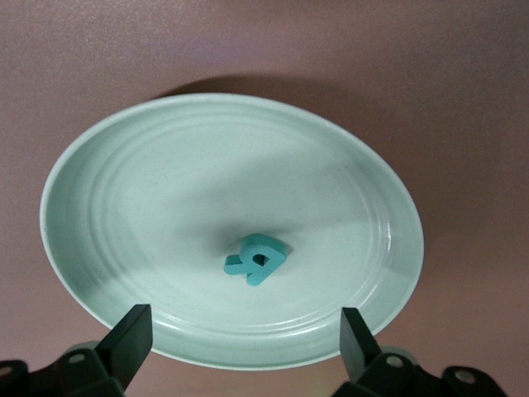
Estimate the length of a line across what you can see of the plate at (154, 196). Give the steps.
Physical size: about 18.6 cm
Opposite edges: (41, 231), (421, 231)
Size in pixels = 421 - 41 = 380 px
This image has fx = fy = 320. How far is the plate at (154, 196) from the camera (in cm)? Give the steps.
Distance = focal length * physical size / size in pixels = 320 * 18.6 / 380 = 15.7 cm
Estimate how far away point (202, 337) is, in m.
0.234
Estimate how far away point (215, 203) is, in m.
0.175
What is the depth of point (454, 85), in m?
0.139
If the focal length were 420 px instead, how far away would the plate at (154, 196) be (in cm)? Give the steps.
Distance = focal length * physical size / size in pixels = 420 * 18.6 / 380 = 20.6 cm
